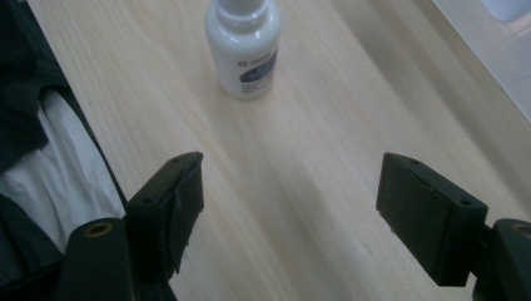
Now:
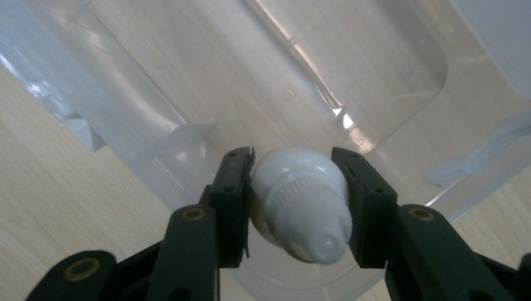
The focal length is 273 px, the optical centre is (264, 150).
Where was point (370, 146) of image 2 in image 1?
out of view
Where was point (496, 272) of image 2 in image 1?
on the gripper
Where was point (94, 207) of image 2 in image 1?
[351, 157]
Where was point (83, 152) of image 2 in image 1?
[351, 83]
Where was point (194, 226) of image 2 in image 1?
on the gripper
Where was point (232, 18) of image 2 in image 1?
out of view
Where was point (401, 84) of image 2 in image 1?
out of view
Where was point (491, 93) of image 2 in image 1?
out of view
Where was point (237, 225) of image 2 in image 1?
on the gripper
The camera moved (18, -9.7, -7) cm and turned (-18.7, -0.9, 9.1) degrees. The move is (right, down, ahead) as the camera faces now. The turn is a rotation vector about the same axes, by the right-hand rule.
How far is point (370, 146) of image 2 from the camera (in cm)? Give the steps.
In image 1: out of view, so can't triangulate
Depth by eye ≈ 20.8 cm
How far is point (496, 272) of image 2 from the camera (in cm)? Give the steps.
In image 1: it moves with the camera, so can't triangulate
Depth by eye ≈ 6.1 cm
